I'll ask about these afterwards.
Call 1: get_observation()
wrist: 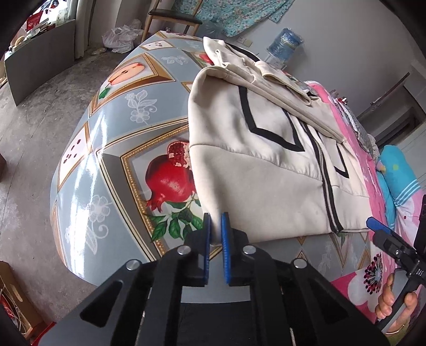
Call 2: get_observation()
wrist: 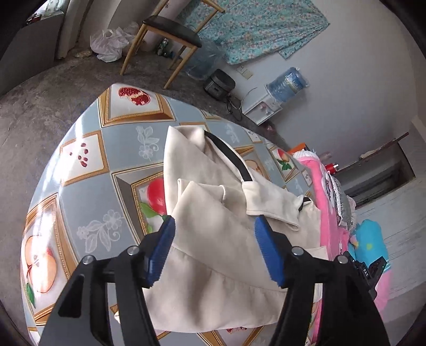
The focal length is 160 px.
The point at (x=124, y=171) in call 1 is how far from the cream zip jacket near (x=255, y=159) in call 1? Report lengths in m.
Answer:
Approximately 0.134m
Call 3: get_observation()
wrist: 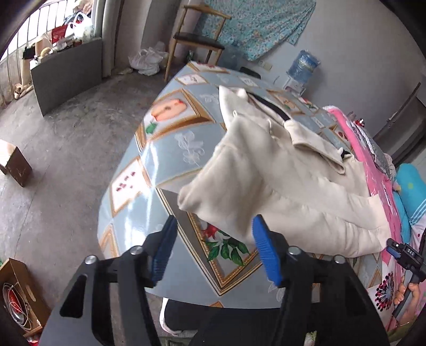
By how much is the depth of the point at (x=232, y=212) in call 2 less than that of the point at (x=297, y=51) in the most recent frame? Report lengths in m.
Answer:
1.026m
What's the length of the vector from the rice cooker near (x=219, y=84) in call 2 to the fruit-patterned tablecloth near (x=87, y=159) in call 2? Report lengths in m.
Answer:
Approximately 1.359m
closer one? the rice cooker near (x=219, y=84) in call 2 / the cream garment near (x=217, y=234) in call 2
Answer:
The cream garment
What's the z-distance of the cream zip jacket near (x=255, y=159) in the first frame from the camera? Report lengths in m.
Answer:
Approximately 0.176m
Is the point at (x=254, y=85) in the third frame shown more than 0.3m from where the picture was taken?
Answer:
Yes
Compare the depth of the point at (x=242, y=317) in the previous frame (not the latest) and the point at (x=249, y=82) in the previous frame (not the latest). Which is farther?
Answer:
The point at (x=249, y=82) in the previous frame (not the latest)
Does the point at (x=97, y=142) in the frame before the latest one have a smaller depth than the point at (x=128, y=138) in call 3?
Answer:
Yes
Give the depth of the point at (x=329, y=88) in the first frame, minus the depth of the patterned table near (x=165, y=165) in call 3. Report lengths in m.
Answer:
1.465m
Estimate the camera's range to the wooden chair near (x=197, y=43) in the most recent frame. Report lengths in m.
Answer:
Approximately 0.895m
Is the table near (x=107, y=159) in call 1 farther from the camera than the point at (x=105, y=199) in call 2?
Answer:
No
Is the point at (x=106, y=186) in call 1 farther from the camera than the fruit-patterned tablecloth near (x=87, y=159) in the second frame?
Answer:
No
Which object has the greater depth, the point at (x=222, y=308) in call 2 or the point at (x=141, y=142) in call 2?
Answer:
The point at (x=141, y=142) in call 2
